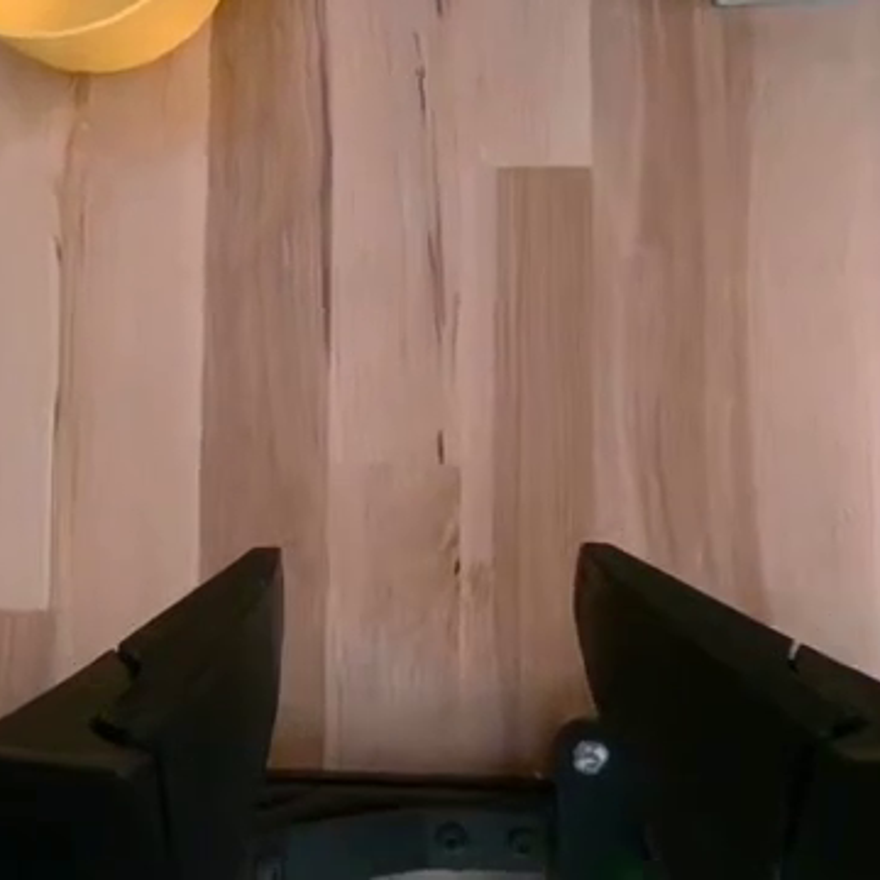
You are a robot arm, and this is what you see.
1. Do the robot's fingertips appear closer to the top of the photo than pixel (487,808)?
yes
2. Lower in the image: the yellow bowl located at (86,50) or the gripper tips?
the gripper tips
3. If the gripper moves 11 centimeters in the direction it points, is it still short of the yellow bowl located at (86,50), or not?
yes
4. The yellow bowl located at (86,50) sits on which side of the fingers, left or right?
left
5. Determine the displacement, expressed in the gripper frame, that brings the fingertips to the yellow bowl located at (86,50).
left 9.9 centimeters, up 8.5 centimeters and forward 18.3 centimeters
